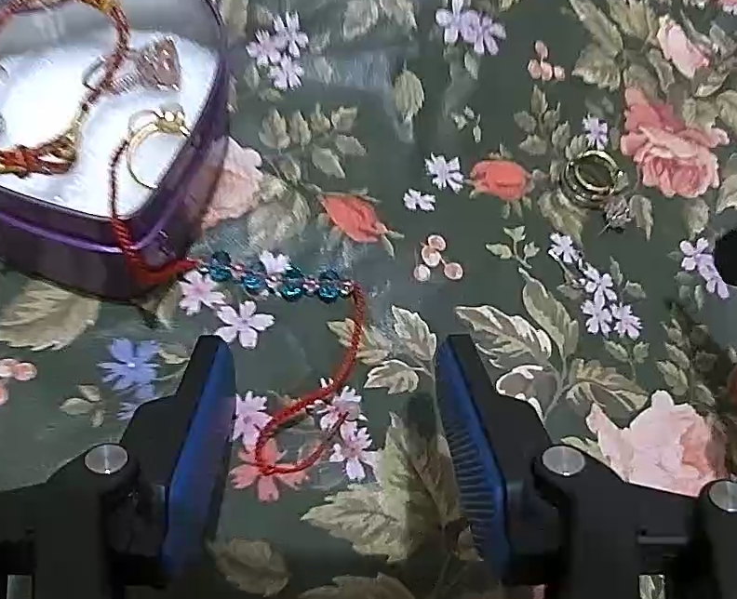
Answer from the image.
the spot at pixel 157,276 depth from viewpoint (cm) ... 14.0
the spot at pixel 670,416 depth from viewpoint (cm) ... 16.2
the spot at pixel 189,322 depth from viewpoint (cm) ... 14.2
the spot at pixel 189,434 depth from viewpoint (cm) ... 8.8
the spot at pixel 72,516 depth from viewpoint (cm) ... 6.6
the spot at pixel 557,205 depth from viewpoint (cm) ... 19.7
